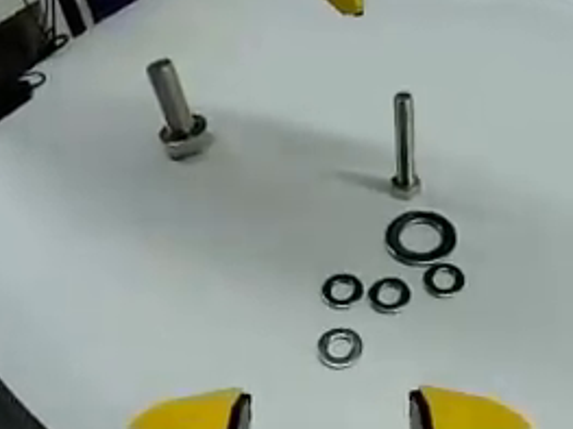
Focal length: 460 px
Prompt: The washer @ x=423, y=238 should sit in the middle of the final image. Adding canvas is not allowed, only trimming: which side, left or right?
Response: Left

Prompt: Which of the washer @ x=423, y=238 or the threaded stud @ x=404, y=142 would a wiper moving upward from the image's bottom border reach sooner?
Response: The washer

